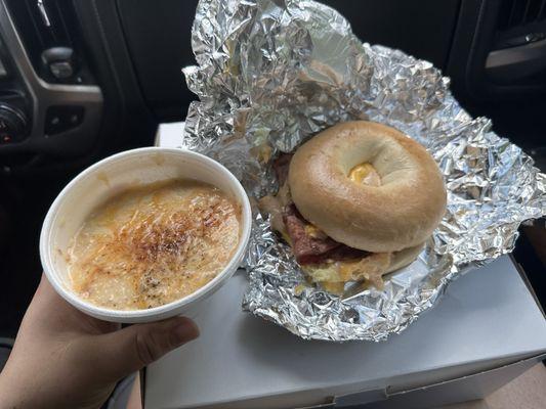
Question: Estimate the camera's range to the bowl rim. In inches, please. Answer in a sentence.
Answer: Looking through the camera, the bowl rim is about 15 inches away.

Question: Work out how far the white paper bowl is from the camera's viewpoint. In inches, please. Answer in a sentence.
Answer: The white paper bowl lies at roughly 17 inches from the camera.

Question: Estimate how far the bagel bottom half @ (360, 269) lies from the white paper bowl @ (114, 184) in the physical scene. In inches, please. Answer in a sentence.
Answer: Measured point to point, the white paper bowl @ (114, 184) and the bagel bottom half @ (360, 269) are 6 inches apart.

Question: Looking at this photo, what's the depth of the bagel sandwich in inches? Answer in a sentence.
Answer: Relative to the camera, the bagel sandwich sits at a depth of 18 inches.

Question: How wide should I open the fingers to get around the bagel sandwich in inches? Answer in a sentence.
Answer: The span of the bagel sandwich from edge to edge is 4 inches.

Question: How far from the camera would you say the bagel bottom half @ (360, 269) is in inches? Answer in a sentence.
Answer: From the viewpoint of this photo, the bagel bottom half @ (360, 269) is 18 inches away.

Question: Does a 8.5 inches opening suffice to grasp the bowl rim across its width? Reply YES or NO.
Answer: YES.

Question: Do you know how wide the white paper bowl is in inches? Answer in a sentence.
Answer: The white paper bowl is roughly 5 inches across.

